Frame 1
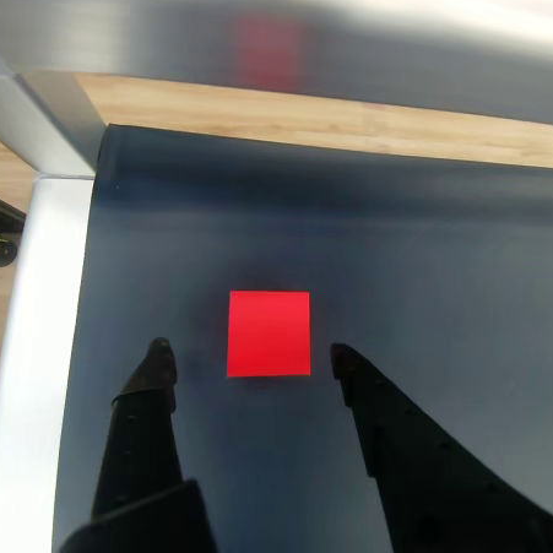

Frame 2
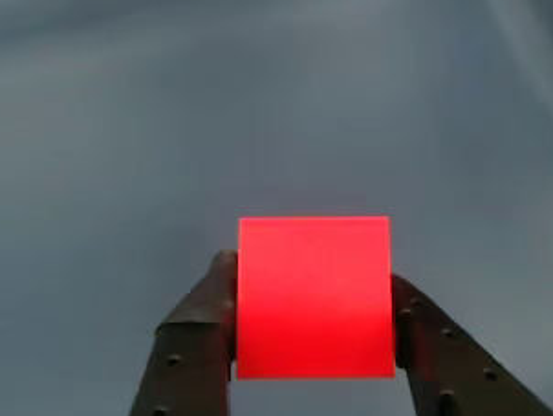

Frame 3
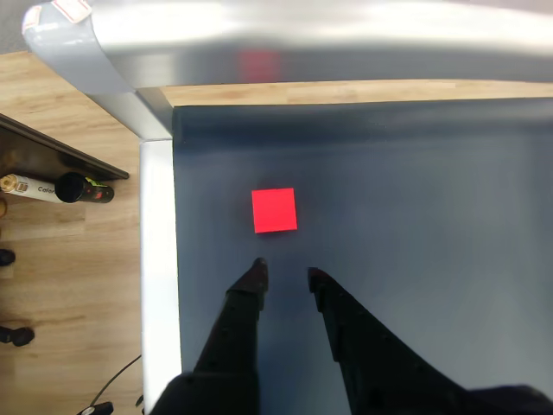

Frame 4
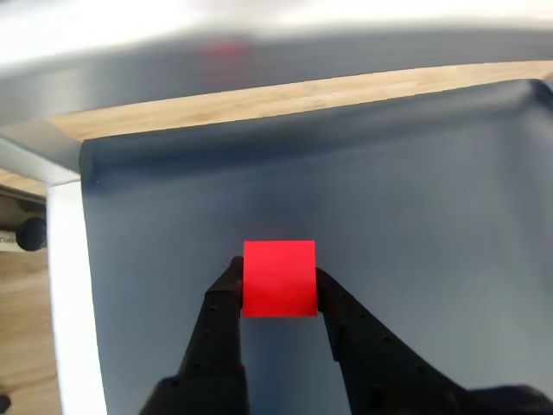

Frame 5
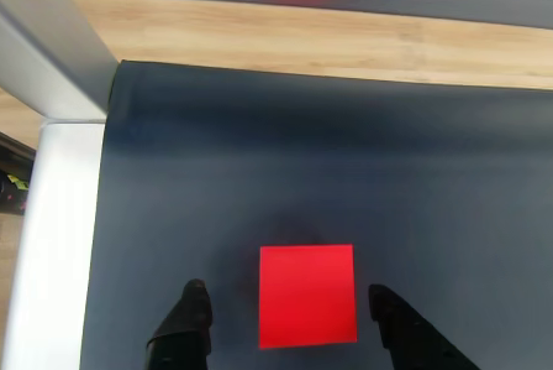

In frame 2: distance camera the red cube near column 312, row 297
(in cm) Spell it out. Eleven centimetres.
